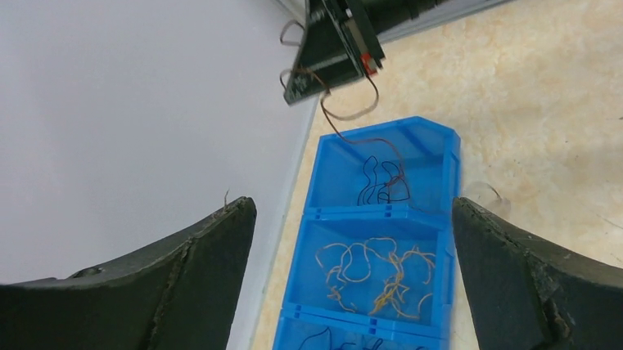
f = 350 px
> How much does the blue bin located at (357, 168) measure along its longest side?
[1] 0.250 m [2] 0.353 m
1
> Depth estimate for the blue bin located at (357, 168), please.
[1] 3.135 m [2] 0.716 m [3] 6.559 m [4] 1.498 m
2
